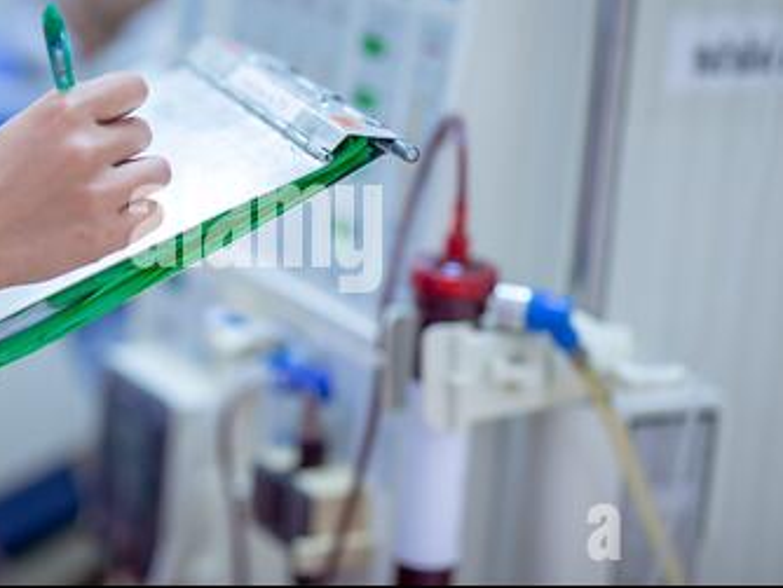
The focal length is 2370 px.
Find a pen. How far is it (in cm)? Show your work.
Location: (57, 48)
Edges: (50, 3), (66, 90)
Span in pixels = √((66 − 50)² + (90 − 3)²) = 88 px
True span ≈ 4.1 cm
Distance from the camera = focal length × true span / span in pixels = 2370 × 4.1 / 88 = 110.4 cm
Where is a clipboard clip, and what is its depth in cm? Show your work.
Location: (291, 101)
Edges: (191, 50), (416, 160)
Span in pixels = √((416 − 191)² + (160 − 50)²) = 250 px
True span ≈ 12.9 cm
Distance from the camera = focal length × true span / span in pixels = 2370 × 12.9 / 250 = 122.3 cm
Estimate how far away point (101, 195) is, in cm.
110.4
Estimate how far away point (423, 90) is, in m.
1.424
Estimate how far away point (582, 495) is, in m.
1.375
